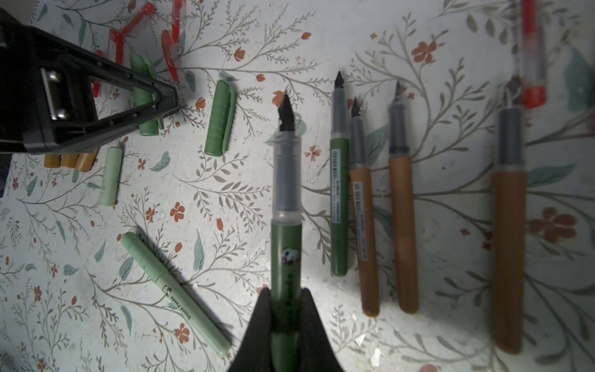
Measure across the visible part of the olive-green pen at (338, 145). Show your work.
Actual span ≈ 12.2 cm
Opposite edges: (337, 276), (340, 73)
Apparent span = √((340 − 337)² + (276 − 73)²) = 203 px
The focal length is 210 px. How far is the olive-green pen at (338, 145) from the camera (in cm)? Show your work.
Depth = focal length × actual span ÷ apparent span = 210 × 12.2 ÷ 203 = 12.6 cm
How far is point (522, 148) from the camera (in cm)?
10.0
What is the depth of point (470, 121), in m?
0.115
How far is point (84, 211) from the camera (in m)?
0.241
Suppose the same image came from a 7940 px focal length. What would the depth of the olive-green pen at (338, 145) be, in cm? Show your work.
Depth = focal length × actual span ÷ apparent span = 7940 × 12.2 ÷ 203 = 477.2 cm
